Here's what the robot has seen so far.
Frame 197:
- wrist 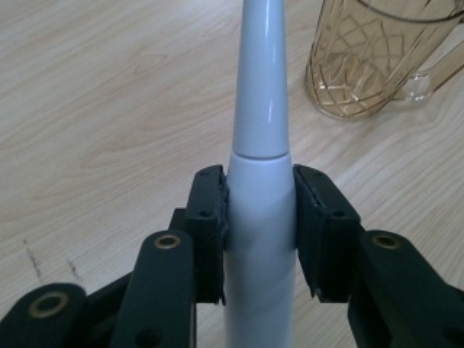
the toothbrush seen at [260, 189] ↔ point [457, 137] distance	235mm
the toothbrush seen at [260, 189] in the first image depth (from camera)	86mm
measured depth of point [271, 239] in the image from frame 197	90mm
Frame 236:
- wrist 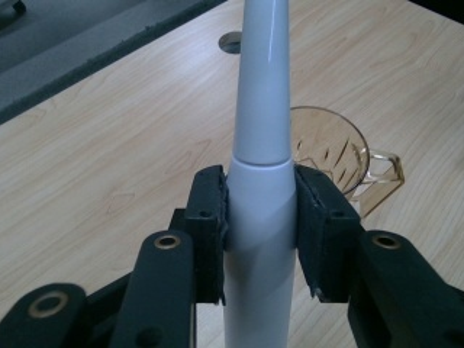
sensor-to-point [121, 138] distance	351mm
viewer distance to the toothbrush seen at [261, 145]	83mm
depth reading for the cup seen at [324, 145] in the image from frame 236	258mm
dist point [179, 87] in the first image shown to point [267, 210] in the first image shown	202mm
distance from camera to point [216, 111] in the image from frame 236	368mm
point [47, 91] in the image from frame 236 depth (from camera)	1264mm
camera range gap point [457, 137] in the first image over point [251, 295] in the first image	149mm
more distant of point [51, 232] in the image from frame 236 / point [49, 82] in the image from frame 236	Point [49, 82] in the image from frame 236
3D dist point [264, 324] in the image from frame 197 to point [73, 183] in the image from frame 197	187mm
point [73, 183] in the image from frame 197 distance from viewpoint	232mm
